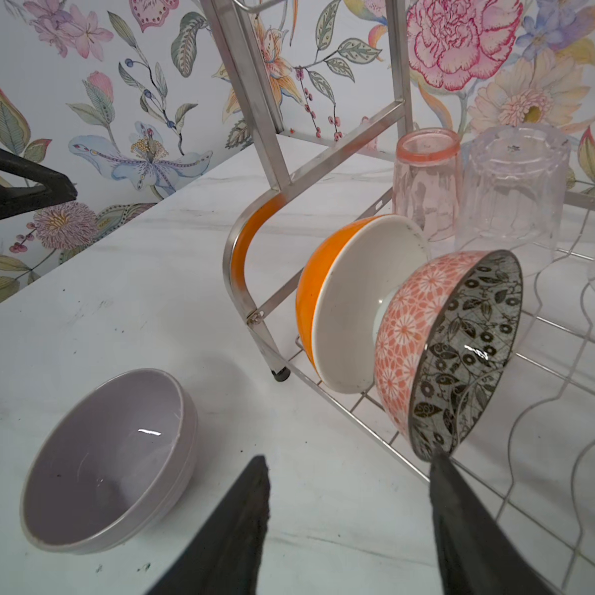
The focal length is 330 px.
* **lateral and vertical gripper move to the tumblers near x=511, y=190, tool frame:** right: 0.123 m, up: 0.035 m
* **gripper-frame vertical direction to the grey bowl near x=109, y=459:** down
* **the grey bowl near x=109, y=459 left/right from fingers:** left: 0.193 m
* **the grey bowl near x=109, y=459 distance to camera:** 0.276 m
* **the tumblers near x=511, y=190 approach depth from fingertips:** 0.180 m
